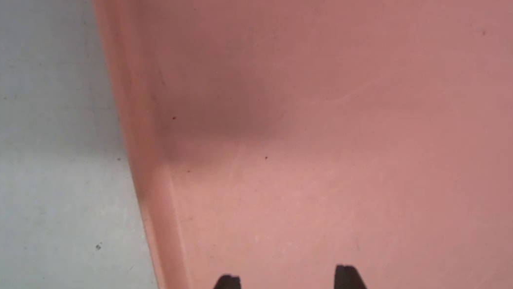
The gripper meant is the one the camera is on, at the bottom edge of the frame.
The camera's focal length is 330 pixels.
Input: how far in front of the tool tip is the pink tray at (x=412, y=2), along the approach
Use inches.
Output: About 2.8 inches, forward only.
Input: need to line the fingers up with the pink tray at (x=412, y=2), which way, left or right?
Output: I'd say right.
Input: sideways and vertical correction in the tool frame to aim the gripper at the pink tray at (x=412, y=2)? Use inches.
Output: Shift 2.3 inches right and 2.4 inches up.
